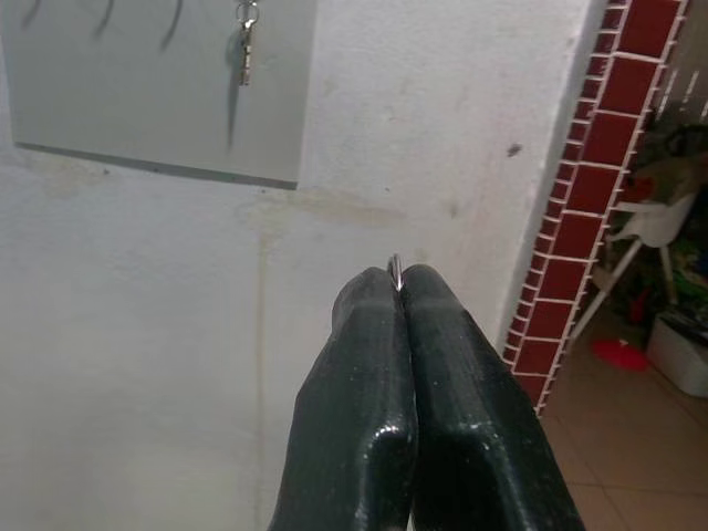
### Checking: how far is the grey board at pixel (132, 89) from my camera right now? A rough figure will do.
The depth is 44 cm.

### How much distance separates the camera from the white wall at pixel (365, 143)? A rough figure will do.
Roughly 47 cm from the viewpoint.

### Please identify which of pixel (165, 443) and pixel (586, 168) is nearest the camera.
pixel (586, 168)

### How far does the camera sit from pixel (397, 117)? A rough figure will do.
46 cm from the camera.

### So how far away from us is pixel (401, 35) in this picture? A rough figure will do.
I'd estimate 44 cm.

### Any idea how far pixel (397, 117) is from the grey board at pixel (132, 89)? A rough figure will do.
Roughly 27 cm in a straight line.

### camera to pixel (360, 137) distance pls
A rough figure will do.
47 cm, roughly.

